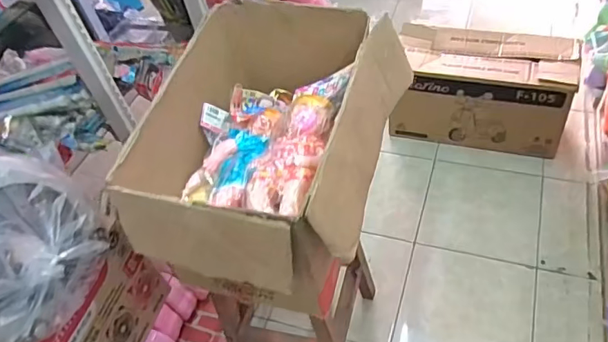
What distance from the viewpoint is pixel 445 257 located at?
62.29 inches

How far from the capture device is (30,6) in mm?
1146

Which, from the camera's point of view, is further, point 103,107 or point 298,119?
point 103,107

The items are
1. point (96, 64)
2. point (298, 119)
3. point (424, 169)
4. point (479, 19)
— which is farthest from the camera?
point (479, 19)

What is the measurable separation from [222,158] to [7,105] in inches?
29.96

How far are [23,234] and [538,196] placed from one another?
1.549 m

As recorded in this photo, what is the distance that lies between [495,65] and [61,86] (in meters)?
1.322

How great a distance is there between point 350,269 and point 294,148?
24.19 inches

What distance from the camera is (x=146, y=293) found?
100.0 cm

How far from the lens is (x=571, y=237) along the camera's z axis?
1551mm

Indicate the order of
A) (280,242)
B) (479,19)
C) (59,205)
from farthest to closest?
1. (479,19)
2. (59,205)
3. (280,242)

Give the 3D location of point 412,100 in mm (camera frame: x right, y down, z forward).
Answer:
(400, -259, 1777)

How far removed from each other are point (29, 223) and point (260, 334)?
0.728 meters

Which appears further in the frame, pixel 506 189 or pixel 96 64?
pixel 506 189

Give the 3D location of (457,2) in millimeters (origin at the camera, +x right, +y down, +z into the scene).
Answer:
(857, -940, 2692)

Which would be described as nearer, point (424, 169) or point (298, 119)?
point (298, 119)

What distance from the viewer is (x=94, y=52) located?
117.3 cm

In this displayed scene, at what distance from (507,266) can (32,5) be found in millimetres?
1484

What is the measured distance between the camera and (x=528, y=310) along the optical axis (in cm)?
142.5

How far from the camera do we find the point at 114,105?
50.03 inches

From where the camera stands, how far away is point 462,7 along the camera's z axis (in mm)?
2650

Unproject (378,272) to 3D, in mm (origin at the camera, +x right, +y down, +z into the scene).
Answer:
(253, 340, 1612)

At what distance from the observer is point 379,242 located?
1.667 m
